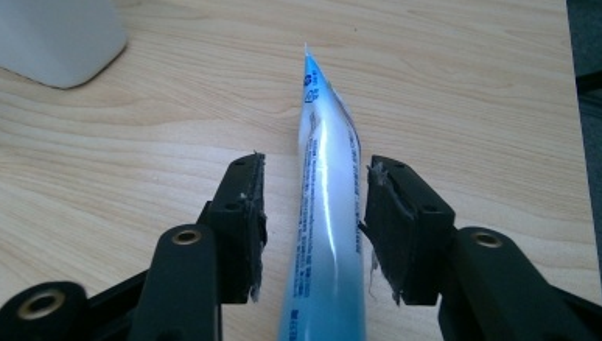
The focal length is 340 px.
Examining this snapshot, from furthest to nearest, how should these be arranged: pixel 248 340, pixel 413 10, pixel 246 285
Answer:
pixel 413 10
pixel 248 340
pixel 246 285

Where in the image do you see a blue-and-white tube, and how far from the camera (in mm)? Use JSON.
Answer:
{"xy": [325, 242], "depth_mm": 126}

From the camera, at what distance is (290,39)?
0.260 meters

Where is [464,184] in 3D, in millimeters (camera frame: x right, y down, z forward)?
(91, 8, 192)

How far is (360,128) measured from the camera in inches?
8.39

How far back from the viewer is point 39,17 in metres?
0.185

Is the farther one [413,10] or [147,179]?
[413,10]

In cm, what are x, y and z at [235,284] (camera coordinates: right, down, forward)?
(-1.6, 2.7, 8.0)

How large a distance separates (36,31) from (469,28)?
0.298 meters

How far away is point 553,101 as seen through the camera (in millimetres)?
228

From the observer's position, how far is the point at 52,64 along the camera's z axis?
0.686 feet

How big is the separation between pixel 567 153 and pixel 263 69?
198 millimetres

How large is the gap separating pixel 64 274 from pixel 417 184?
0.171 m

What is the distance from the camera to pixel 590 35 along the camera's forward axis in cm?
112.9

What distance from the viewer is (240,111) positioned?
220 mm

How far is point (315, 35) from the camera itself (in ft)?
0.865

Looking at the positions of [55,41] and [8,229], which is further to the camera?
[55,41]

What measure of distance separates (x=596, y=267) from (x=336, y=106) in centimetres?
14.9
